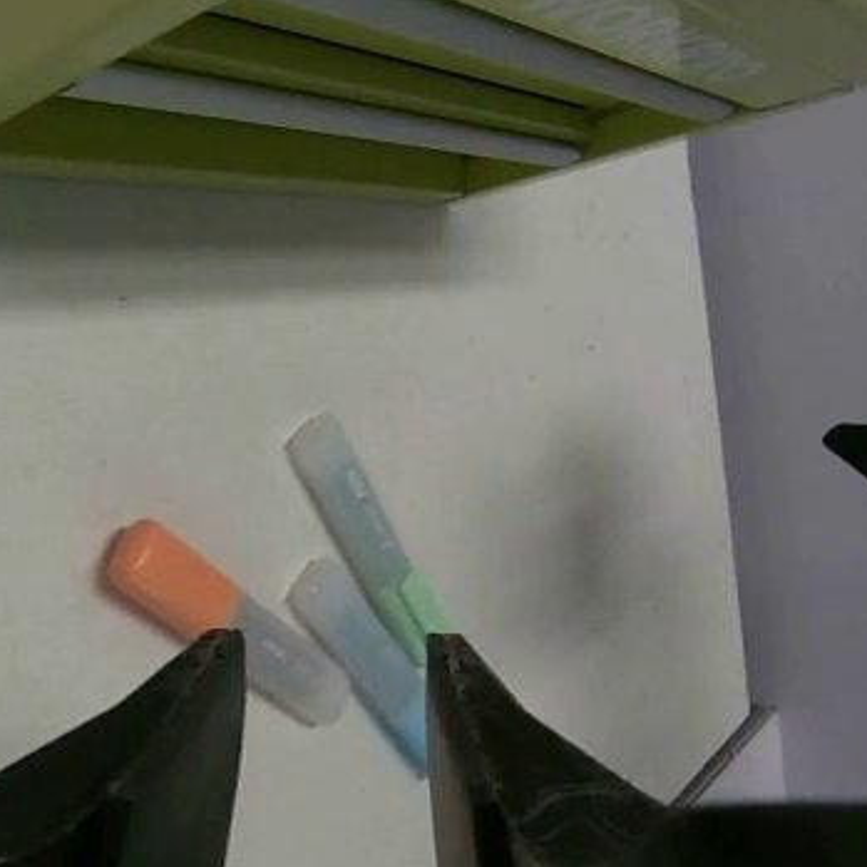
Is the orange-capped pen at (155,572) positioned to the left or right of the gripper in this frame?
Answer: left
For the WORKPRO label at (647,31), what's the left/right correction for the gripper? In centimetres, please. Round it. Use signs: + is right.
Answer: 7
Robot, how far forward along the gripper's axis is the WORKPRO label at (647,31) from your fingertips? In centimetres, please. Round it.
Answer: 17
